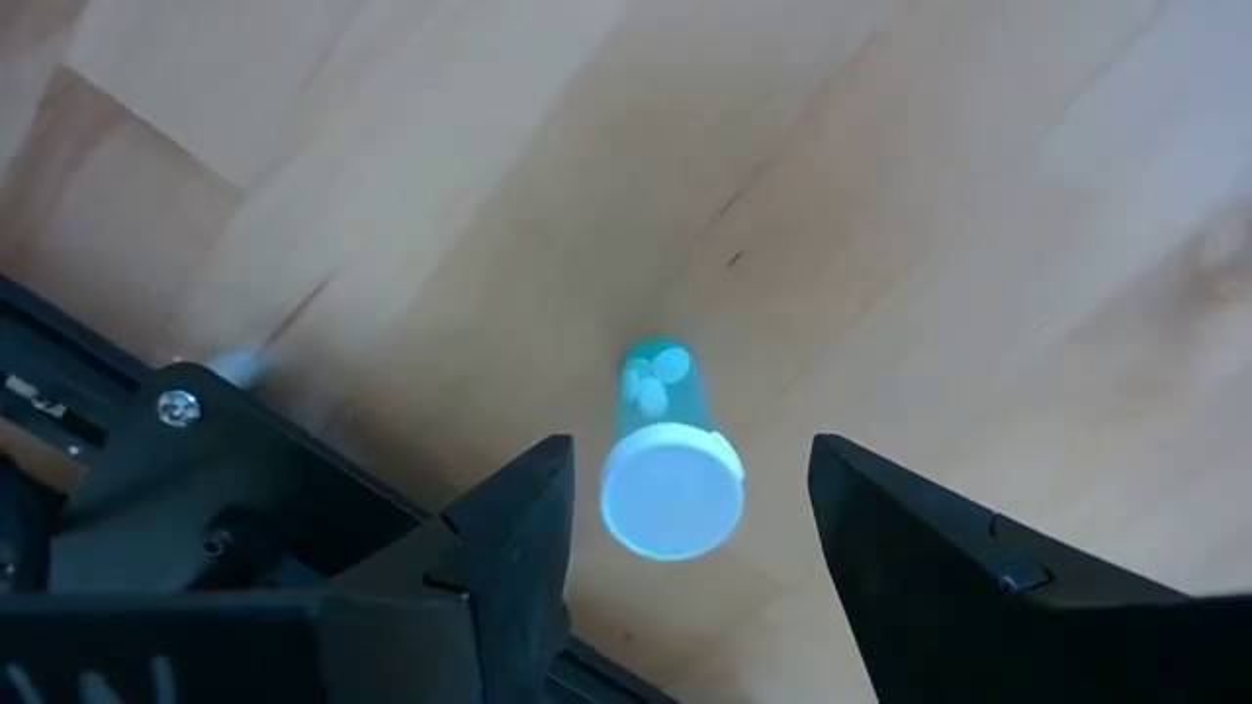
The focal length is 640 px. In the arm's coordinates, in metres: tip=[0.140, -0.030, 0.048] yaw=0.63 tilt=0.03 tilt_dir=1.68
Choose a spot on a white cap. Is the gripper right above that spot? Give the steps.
White cap: at (671, 495)
Going straight down, the gripper lands at: (686, 452)
Gap right in the image ≈ -0.003 m
Gap up in the image ≈ -0.009 m
Image right, in the arm's axes = (cos(yaw), sin(yaw)) = (cos(0.63), sin(0.63)) = (0.808, 0.589)
Image up, in the arm's axes = (-sin(yaw), cos(yaw)) = (-0.589, 0.808)
Move = gap right × image right + gap up × image up = -0.003 × (0.808, 0.589) + (-0.009) × (-0.589, 0.808) = (0.003, -0.009) m
New position = tip + move = (0.140, -0.030) + (0.003, -0.009) = (0.143, -0.039) m
Length of the move = √(0.003² + (-0.009)²) = 0.009 m
Lined up (within 0.02 m)? 0.009 < 0.02, so yes
